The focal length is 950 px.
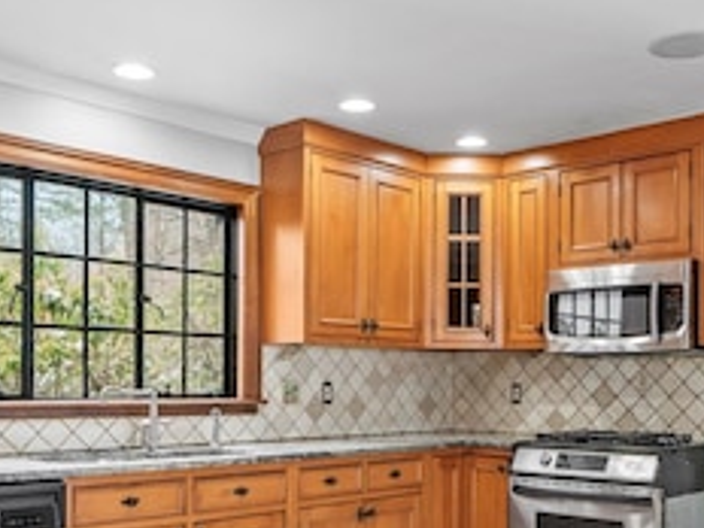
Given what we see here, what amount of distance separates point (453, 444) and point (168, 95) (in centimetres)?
217

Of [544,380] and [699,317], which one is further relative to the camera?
[544,380]

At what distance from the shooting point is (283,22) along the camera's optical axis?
11.1 ft

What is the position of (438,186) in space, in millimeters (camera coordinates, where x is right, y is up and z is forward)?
(473, 394, 5137)

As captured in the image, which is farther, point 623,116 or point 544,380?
point 544,380

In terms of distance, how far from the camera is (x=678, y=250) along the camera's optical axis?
4.38 meters

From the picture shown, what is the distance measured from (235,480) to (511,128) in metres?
2.17

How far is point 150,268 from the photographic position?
4.35 m

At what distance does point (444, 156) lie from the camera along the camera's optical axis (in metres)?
5.18

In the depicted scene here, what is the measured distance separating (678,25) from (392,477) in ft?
7.64

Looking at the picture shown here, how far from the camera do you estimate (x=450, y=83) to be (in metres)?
3.99

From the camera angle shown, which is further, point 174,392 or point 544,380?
point 544,380

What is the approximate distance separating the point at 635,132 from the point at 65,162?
8.56 ft

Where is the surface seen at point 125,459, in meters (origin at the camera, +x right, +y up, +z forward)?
(-0.85, -0.75, 3.58)

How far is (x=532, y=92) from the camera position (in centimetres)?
410

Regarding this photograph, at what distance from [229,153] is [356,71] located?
999 millimetres

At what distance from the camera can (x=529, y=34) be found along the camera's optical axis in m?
3.43

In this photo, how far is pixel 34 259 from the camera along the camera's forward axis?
156 inches

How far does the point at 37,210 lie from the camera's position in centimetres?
400

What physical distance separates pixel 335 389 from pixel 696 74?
7.56ft

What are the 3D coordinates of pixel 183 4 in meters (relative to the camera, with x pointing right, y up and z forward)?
(-0.53, 0.82, 3.24)
